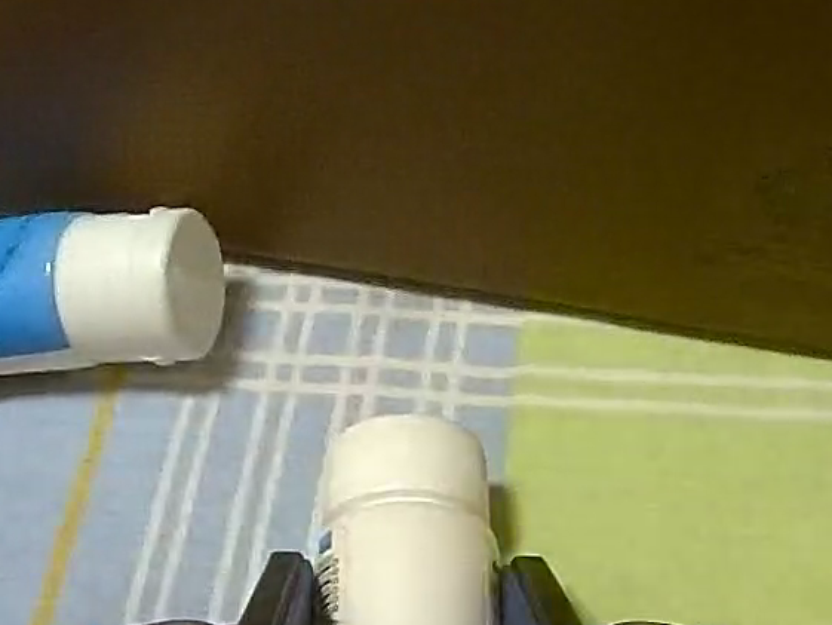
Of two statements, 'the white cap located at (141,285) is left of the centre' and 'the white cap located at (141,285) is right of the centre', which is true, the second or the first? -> The first
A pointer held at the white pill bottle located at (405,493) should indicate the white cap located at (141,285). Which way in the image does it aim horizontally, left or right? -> Left
